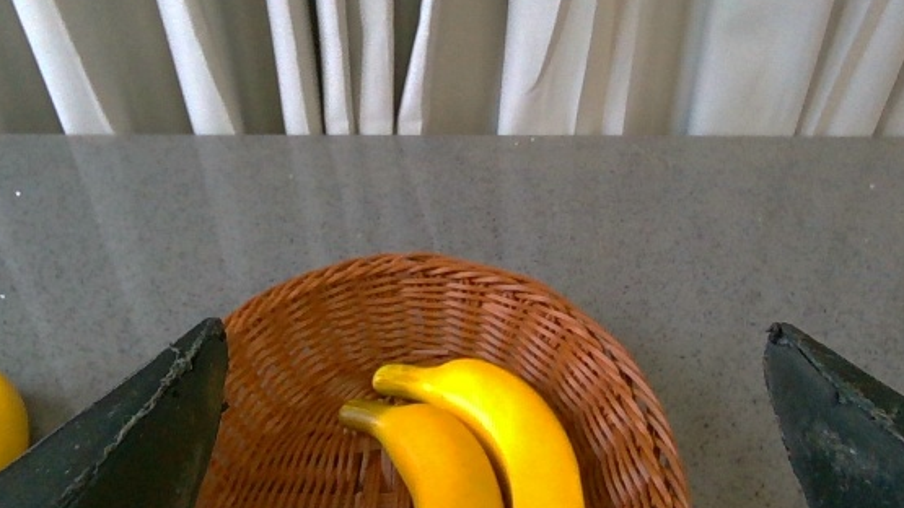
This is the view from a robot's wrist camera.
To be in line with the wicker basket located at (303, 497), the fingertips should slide eight centimetres left.
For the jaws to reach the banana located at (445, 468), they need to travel one centimetre left, seventeen centimetres down and eleven centimetres forward.
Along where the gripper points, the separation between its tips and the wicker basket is twelve centimetres.
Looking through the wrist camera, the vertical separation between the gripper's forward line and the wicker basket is twenty-one centimetres down.
